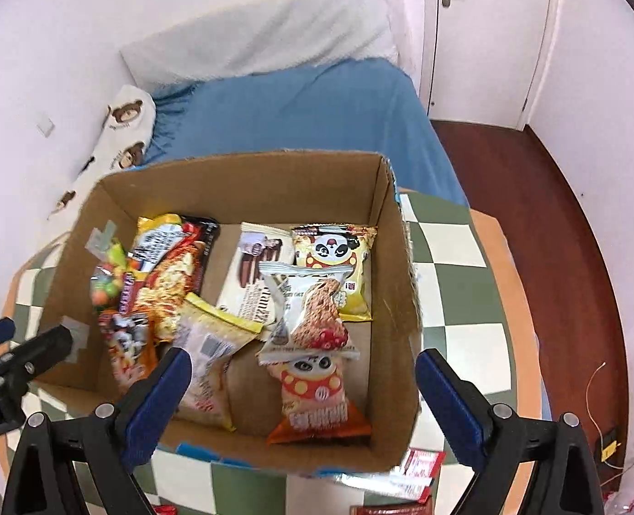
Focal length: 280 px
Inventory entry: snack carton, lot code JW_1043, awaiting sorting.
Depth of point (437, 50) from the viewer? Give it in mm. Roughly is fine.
It's about 1236mm away.

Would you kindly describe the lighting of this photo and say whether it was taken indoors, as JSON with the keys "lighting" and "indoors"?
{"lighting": "bright", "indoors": true}

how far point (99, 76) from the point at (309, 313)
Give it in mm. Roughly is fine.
About 1707mm, straight-line.

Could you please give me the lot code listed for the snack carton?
JW_1043

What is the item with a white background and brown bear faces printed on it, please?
A pillow or folded bedding

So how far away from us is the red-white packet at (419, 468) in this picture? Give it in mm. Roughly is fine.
About 212mm.

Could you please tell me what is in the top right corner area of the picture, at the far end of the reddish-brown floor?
It is a white door.

